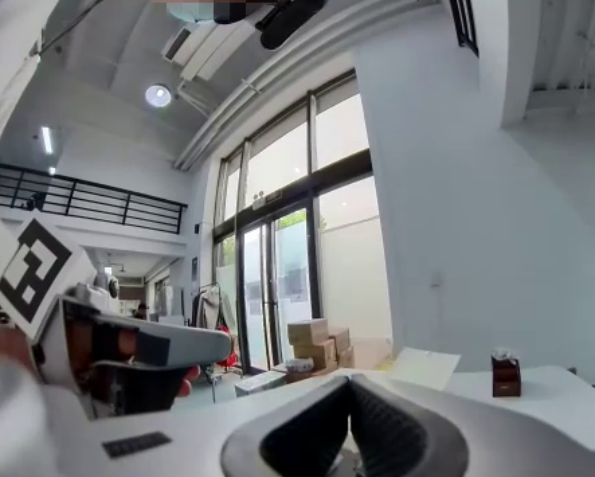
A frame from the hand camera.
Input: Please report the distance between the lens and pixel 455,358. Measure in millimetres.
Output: Around 492 millimetres.
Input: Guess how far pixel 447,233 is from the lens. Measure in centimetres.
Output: 120.6 centimetres or so.
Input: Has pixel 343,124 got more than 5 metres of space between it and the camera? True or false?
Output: False.
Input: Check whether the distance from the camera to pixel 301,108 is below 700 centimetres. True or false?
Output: True.
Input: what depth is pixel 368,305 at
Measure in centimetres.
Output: I'd estimate 183.0 centimetres.
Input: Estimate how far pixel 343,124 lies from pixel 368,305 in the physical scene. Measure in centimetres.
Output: It comes to 243.8 centimetres.
